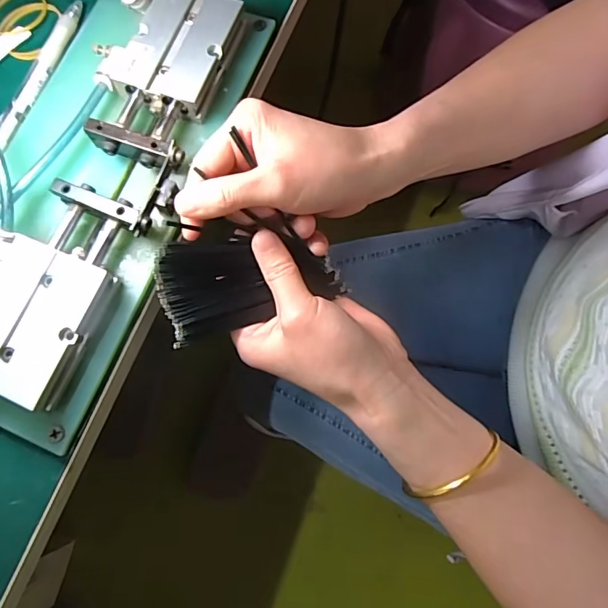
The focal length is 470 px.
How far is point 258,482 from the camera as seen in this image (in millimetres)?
960

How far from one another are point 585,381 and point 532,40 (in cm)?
20.8

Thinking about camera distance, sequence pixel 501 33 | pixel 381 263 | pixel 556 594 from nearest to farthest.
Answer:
pixel 556 594
pixel 381 263
pixel 501 33

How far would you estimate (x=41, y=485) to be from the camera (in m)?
0.23

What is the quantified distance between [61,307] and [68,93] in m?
0.15

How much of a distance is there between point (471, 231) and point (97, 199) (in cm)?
37.6

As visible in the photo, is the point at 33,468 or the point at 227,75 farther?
the point at 227,75

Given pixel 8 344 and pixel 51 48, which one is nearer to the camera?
pixel 8 344

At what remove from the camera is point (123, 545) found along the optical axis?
2.826ft

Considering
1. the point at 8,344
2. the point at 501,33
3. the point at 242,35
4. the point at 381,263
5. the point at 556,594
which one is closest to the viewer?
the point at 8,344

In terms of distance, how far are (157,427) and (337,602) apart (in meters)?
0.45

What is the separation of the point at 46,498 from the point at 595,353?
317 mm

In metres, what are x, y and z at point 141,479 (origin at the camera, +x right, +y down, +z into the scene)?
(-0.320, 0.339, 0.918)

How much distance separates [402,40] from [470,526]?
0.86 m

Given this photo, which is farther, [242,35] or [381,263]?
[381,263]

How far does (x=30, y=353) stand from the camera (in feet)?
0.72

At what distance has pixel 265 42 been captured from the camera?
28.2cm

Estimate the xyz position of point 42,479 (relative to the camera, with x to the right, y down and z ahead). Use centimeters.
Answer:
(-13.1, 8.7, 23.1)

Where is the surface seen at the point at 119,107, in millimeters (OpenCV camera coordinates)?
(-112, -119, 267)

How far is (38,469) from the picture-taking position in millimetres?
232

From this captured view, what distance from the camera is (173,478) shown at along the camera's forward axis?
36.65 inches

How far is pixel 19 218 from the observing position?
10.02 inches

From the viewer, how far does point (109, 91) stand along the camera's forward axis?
26.2 centimetres
